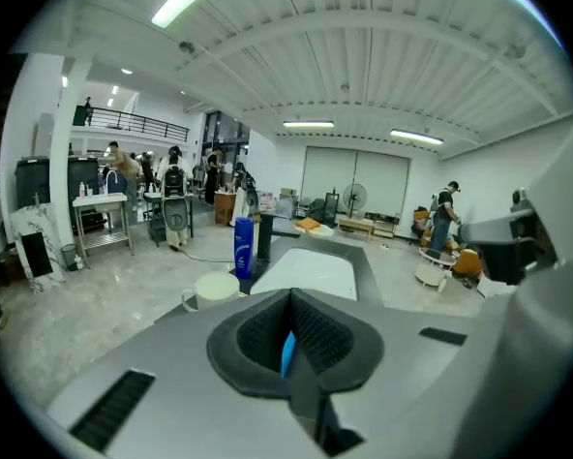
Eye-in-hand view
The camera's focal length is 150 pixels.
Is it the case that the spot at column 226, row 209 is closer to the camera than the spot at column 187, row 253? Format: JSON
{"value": false}
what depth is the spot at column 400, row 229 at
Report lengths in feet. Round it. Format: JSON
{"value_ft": 13}
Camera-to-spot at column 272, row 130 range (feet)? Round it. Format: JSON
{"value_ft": 14}
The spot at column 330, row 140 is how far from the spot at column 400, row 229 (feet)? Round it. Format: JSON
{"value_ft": 12}
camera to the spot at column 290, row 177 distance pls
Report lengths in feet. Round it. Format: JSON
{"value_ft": 16}
